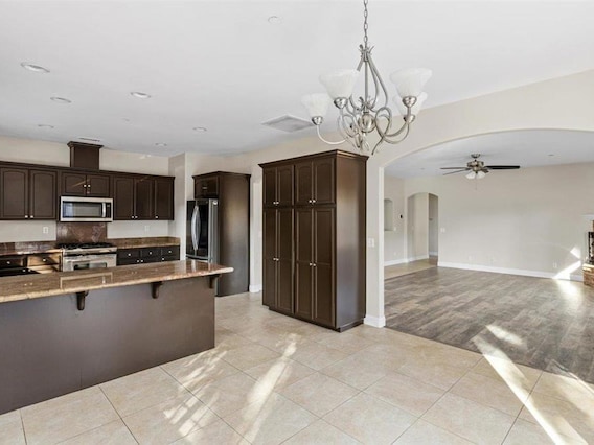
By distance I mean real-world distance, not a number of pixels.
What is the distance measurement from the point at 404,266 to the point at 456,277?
6.44 feet

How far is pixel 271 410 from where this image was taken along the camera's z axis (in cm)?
255

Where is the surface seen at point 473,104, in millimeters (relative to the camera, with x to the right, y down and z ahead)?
(1894, -1263, 3543)

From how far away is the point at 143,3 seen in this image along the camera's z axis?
6.91 feet

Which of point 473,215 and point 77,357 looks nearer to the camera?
point 77,357

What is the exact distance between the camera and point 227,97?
12.2 feet

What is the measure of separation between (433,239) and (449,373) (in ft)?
35.2

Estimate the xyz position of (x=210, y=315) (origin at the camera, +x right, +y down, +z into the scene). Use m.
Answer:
(-0.95, 1.03, 3.75)

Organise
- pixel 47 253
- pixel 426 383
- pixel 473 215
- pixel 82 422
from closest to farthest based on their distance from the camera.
pixel 82 422 → pixel 426 383 → pixel 47 253 → pixel 473 215

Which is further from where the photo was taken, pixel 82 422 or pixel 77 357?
pixel 77 357

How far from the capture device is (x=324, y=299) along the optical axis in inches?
171

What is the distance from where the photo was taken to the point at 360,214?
451 cm

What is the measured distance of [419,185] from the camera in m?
10.3

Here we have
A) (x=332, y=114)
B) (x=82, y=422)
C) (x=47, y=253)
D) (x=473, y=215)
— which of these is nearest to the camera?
(x=82, y=422)

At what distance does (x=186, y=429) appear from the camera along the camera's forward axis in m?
2.33

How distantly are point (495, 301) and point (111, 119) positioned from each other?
6616mm

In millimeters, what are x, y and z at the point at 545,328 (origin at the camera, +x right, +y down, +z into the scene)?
(3274, 1397, 4311)

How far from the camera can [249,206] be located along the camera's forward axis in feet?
21.4

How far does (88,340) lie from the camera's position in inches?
118

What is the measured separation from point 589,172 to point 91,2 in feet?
30.3

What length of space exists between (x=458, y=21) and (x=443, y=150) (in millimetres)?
4326

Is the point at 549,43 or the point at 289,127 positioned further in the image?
the point at 289,127

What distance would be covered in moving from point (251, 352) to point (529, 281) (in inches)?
270
